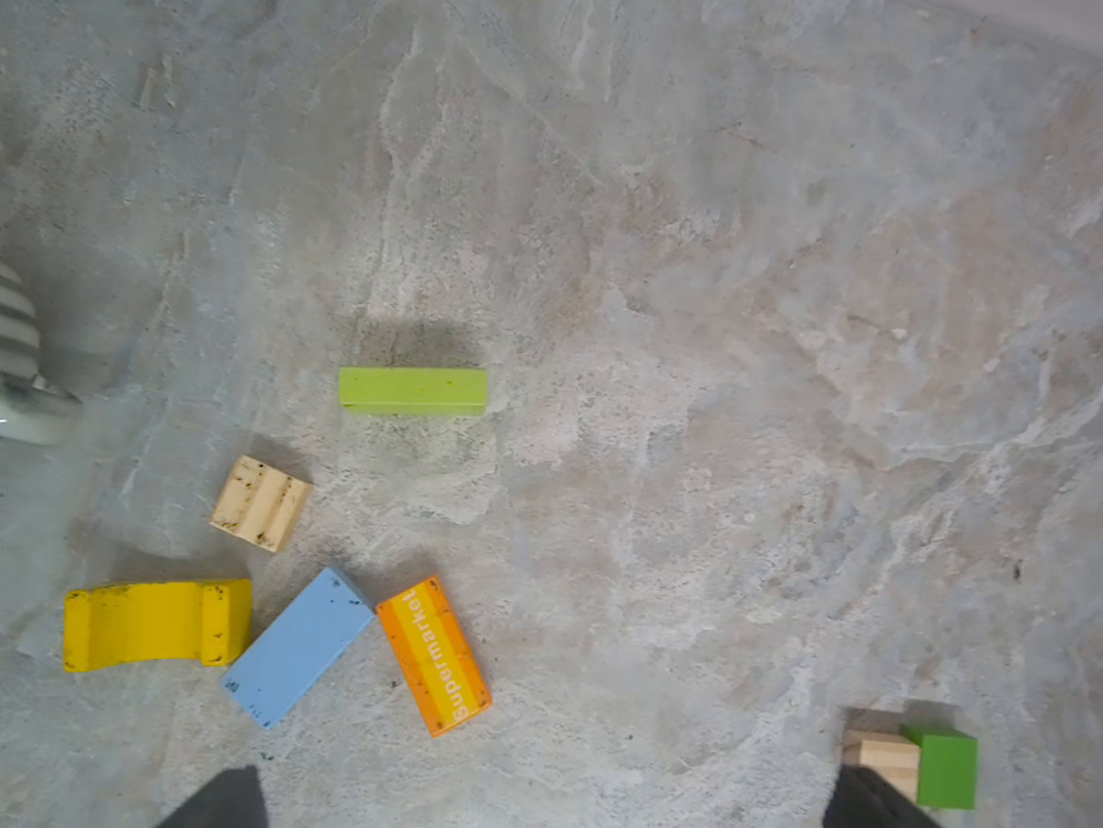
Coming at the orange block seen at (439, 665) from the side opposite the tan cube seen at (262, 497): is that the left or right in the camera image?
right

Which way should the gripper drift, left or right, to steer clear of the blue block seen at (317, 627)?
right

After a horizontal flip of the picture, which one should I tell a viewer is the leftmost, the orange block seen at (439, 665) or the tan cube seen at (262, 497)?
the orange block

